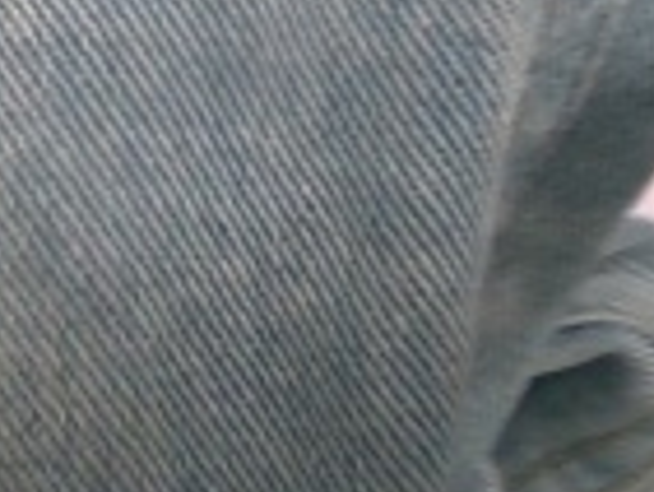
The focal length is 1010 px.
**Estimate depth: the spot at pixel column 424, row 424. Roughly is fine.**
Roughly 0.09 m from the viewpoint.

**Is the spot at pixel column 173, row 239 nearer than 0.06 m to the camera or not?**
no

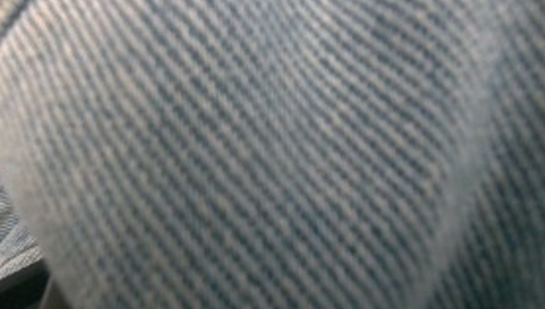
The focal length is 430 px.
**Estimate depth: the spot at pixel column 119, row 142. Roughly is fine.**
Roughly 0.05 m from the viewpoint.

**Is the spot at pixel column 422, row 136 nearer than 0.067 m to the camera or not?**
yes

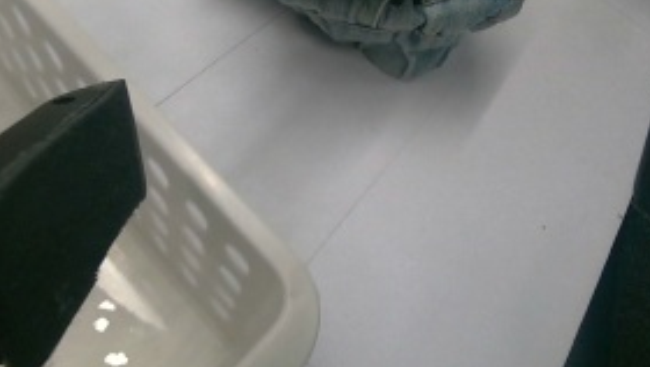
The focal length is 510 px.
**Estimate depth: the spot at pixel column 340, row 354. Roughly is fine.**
Roughly 0.19 m from the viewpoint.

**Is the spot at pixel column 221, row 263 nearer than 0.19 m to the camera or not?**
yes

